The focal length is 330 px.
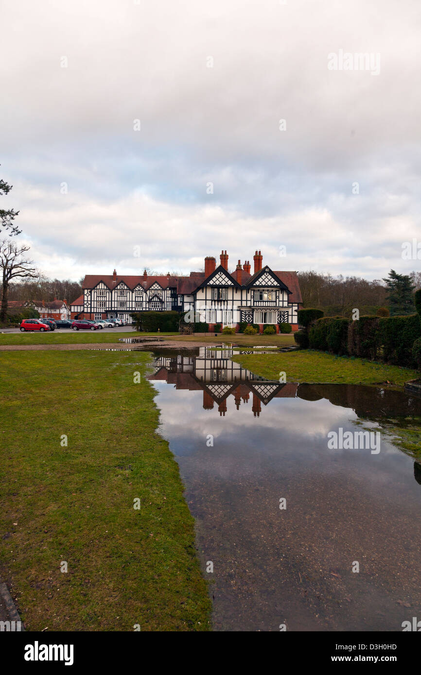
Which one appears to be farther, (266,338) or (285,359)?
(266,338)

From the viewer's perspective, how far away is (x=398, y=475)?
4.72 m

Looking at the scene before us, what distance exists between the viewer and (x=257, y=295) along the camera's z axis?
146 feet

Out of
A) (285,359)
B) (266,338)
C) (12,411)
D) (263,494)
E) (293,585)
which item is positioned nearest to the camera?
(293,585)

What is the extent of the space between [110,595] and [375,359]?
1525cm

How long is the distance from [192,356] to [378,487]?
14.3m

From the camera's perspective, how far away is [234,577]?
2.87m

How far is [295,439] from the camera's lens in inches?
241

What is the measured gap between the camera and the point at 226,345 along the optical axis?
26.0 m

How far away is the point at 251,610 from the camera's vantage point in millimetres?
2547

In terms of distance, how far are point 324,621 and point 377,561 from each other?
93 centimetres

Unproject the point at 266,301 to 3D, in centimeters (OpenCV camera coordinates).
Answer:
(756, -487, 4459)

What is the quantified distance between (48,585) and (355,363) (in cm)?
1477

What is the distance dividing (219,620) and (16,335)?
108 ft

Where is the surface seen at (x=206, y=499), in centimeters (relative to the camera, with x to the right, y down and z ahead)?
(-5, 200, 409)

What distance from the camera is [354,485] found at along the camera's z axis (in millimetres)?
4461

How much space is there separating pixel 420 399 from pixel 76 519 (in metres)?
9.15

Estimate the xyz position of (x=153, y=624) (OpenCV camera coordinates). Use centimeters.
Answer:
(-41, 206, 238)

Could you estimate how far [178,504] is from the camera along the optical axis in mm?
3971

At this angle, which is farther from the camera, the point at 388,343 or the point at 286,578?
the point at 388,343

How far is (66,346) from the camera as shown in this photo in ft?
75.2
